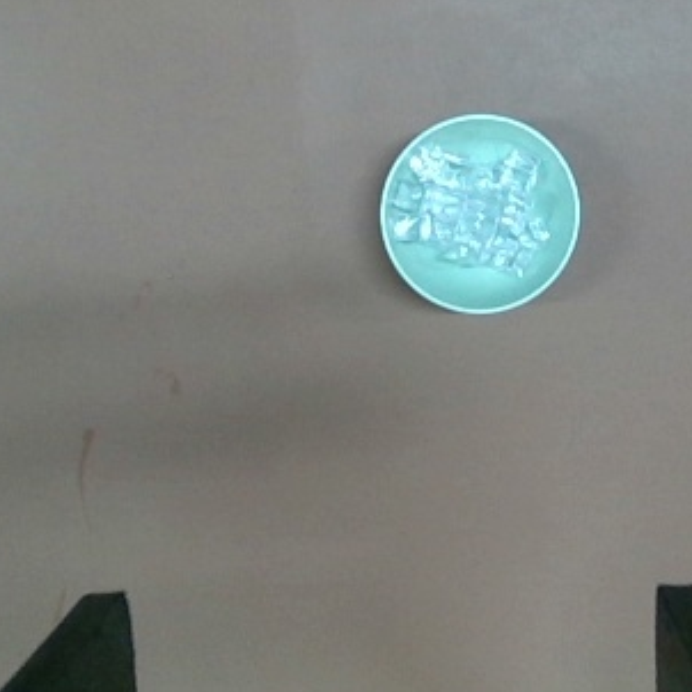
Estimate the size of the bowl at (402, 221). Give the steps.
Real size ≈ 13.9 cm
Edges: (381, 214), (580, 214)
Size in the image = 580 - 381 = 199 px
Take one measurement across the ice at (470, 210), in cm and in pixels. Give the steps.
Real size ≈ 10.4 cm
Edges: (389, 206), (536, 214)
Size in the image = √((536 - 389)² + (214 - 206)²) = 147 px
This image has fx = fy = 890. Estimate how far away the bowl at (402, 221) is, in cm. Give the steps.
Depth = focal length × real size / size in the image = 890 × 13.9 / 199 = 62.2 cm
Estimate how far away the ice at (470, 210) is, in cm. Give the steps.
Depth = focal length × real size / size in the image = 890 × 10.4 / 147 = 63.0 cm
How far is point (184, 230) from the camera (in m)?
0.650
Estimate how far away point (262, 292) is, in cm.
65.9
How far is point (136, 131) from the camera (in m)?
0.637
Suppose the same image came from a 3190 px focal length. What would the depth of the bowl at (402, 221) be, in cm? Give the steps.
Depth = focal length × real size / size in the image = 3190 × 13.9 / 199 = 222.8 cm
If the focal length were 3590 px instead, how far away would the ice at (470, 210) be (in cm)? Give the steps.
Depth = focal length × real size / size in the image = 3590 × 10.4 / 147 = 254.0 cm
